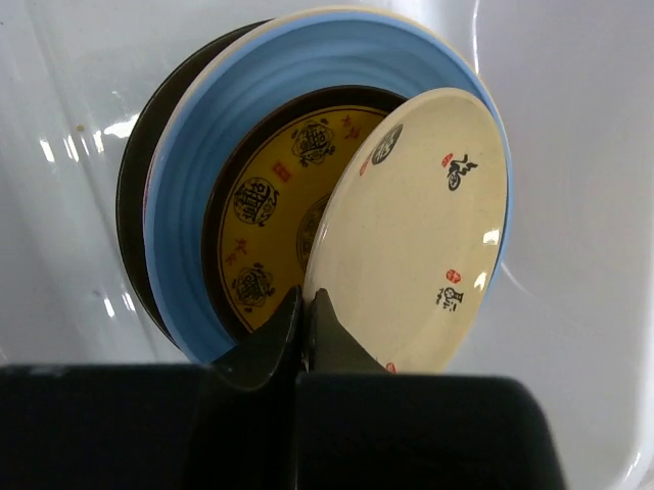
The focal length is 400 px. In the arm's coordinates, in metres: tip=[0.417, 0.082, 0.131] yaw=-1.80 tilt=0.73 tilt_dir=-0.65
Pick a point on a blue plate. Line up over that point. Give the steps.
Blue plate: pixel (189, 204)
Where the gripper would land: (278, 261)
Offset right in the image ~ -0.039 m
Offset up in the image ~ 0.031 m
Image right, in the arm's axes = (cos(yaw), sin(yaw)) = (cos(-1.80), sin(-1.80)) = (-0.227, -0.974)
Image up, in the arm's axes = (-sin(yaw), cos(yaw)) = (0.974, -0.227)
Move = offset right * image right + offset up * image up = -0.039 * (-0.227, -0.974) + 0.031 * (0.974, -0.227) = (0.039, 0.031) m
Target = tip + move = (0.417, 0.082) + (0.039, 0.031) = (0.456, 0.113) m
Distance to move = sqrt(0.039**2 + 0.031**2) = 0.050 m
Lined up already (within 0.02 m)? 0.050 >= 0.02, so no
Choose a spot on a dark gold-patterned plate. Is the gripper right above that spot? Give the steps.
Dark gold-patterned plate: pixel (268, 219)
Where the gripper would land: (278, 261)
Offset right in the image ~ -0.005 m
Offset up in the image ~ 0.021 m
Image right, in the arm's axes = (cos(yaw), sin(yaw)) = (cos(-1.80), sin(-1.80)) = (-0.227, -0.974)
Image up, in the arm's axes = (-sin(yaw), cos(yaw)) = (0.974, -0.227)
Move = offset right * image right + offset up * image up = -0.005 * (-0.227, -0.974) + 0.021 * (0.974, -0.227) = (0.022, 0.000) m
Target = tip + move = (0.417, 0.082) + (0.022, 0.000) = (0.439, 0.082) m
Distance to move = sqrt(0.022**2 + 0.000**2) = 0.022 m
Lined up (within 0.02 m)? 0.022 >= 0.02, so no
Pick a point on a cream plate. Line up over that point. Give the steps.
Cream plate: pixel (419, 235)
Where the gripper would land: (278, 261)
Offset right in the image ~ 0.069 m
Offset up in the image ~ 0.012 m
Image right, in the arm's axes = (cos(yaw), sin(yaw)) = (cos(-1.80), sin(-1.80)) = (-0.227, -0.974)
Image up, in the arm's axes = (-sin(yaw), cos(yaw)) = (0.974, -0.227)
Move = offset right * image right + offset up * image up = 0.069 * (-0.227, -0.974) + 0.012 * (0.974, -0.227) = (-0.004, -0.070) m
Target = tip + move = (0.417, 0.082) + (-0.004, -0.070) = (0.413, 0.012) m
Distance to move = sqrt((-0.004)**2 + (-0.070)**2) = 0.070 m
Lined up already (within 0.02 m)? 0.070 >= 0.02, so no
